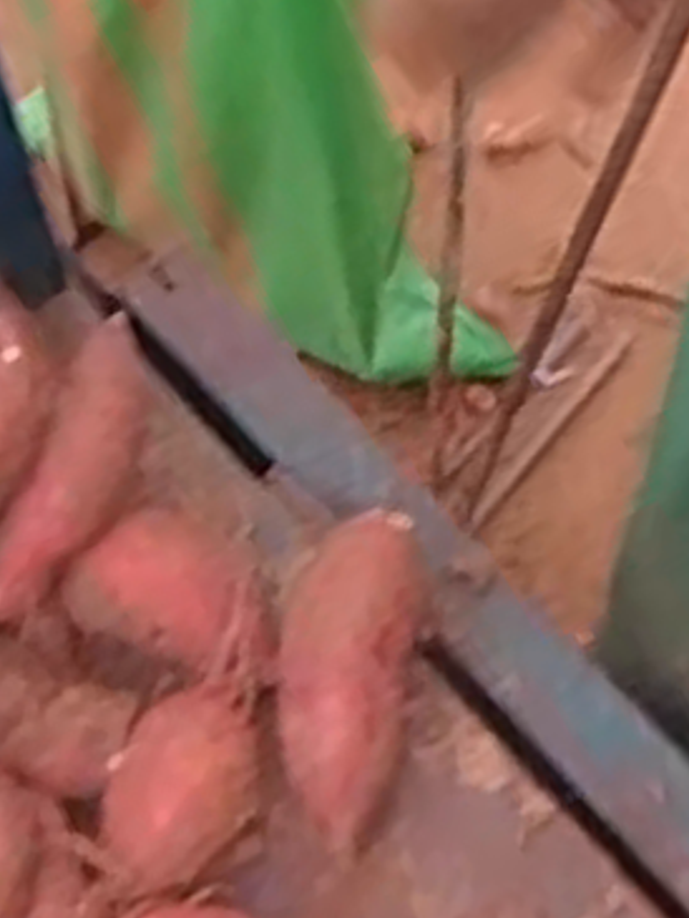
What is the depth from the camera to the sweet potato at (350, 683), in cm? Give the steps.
Edge pixels: (388, 510), (332, 851)
True size across the line of sight ~ 12.1 cm
Size in the image = sqrt((388 - 332)**2 + (851 - 510)**2) = 346 px
Focal length ~ 1850 px
Depth = focal length * true size / size in the image = 1850 * 12.1 / 346 = 64.7 cm
